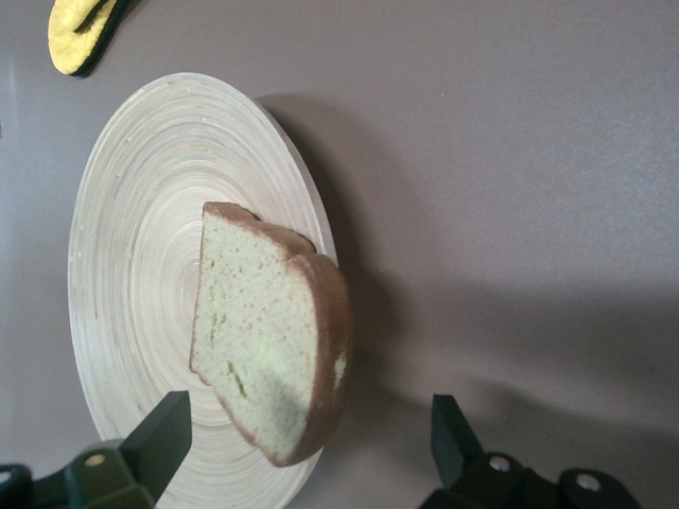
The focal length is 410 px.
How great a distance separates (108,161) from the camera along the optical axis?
32.7 centimetres

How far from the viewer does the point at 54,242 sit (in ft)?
1.646

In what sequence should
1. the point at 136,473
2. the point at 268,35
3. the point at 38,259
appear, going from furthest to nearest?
the point at 38,259 > the point at 268,35 > the point at 136,473

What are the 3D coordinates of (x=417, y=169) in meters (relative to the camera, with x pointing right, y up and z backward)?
(0.039, 0.045, -0.211)

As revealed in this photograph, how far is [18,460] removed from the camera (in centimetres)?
58.9

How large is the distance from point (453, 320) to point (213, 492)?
0.200 m

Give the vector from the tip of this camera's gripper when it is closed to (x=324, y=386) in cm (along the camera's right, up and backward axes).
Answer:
(0.3, 0.5, -0.8)

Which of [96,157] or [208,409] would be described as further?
[96,157]

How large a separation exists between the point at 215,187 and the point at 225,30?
122mm

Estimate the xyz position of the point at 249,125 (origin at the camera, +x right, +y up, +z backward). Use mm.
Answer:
(-52, 74, -233)

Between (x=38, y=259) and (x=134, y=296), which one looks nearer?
(x=134, y=296)

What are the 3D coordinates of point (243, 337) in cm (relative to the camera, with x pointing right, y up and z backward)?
(-5.3, -4.4, -22.0)

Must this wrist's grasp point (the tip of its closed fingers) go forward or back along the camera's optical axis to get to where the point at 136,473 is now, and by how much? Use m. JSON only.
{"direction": "back", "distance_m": 0.051}

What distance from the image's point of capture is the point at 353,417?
23.6cm

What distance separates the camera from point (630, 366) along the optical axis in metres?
0.157

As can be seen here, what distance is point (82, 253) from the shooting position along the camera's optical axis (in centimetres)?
35.8

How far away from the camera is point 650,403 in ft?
0.505

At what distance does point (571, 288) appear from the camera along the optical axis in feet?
0.556

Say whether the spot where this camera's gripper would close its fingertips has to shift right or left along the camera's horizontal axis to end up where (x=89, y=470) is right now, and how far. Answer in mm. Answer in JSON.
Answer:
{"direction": "left", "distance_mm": 52}

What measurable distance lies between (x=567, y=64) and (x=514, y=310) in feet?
0.350

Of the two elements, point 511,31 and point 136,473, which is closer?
point 136,473

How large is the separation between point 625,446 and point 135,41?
1.533ft

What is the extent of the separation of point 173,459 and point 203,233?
5.98 inches

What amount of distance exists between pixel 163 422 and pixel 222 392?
4.55 inches

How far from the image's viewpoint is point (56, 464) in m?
0.504

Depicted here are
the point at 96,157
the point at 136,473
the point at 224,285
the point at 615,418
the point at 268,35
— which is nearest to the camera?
the point at 136,473

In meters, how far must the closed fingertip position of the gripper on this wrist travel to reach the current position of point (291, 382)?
0.024
